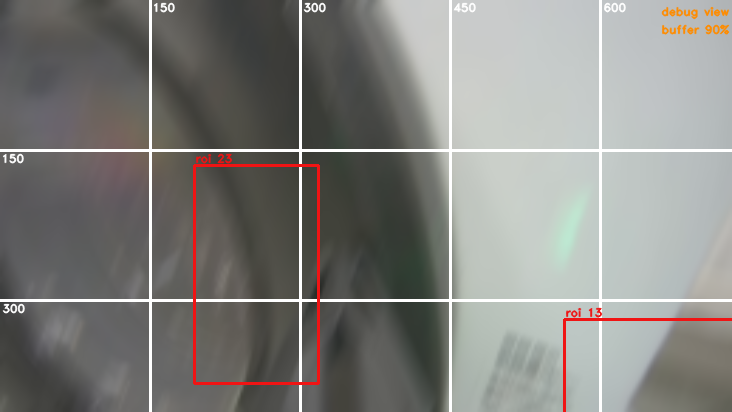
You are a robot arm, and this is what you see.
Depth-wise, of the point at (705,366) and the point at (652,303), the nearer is the point at (652,303).
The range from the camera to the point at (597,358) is 15.0 centimeters.
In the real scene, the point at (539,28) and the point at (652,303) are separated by 10.3 centimeters, point to point.
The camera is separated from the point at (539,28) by 13.0 centimeters.
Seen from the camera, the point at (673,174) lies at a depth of 12.1 centimeters.
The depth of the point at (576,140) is 13.2 centimeters.
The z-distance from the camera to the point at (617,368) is 14.7 centimeters.
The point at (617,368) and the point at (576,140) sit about 9.1 centimeters from each other.
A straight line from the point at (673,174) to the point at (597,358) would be 7.7 centimeters long.
